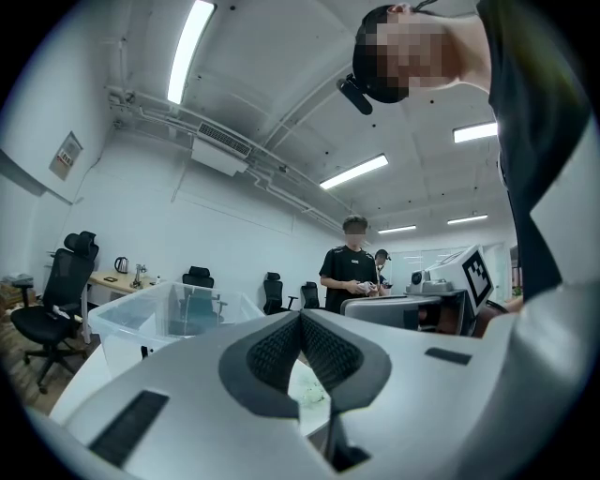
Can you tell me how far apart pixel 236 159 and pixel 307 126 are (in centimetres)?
136.6

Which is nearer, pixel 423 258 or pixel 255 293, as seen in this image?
pixel 255 293

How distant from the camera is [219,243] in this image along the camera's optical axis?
7.876 ft

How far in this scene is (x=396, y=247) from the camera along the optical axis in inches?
195.27

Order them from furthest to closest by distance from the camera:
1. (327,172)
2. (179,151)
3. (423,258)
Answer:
(423,258) > (327,172) > (179,151)

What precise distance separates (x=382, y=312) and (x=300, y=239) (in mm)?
3629

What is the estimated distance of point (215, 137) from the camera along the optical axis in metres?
1.645

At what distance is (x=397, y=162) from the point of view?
254.0 cm

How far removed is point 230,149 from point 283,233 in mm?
2107

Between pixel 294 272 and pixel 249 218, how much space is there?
5.476 ft

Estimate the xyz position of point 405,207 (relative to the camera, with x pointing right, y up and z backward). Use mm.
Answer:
(3557, 1123, -4090)

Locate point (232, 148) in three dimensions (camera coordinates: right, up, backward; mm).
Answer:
(-1053, 1444, -1862)

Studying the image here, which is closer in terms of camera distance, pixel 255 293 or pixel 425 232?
pixel 255 293

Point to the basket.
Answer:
[159,314]

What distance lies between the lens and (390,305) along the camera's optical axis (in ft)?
0.388

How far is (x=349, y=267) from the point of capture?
1.231m

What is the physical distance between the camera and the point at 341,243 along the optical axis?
5111 mm

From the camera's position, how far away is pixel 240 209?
274.7cm
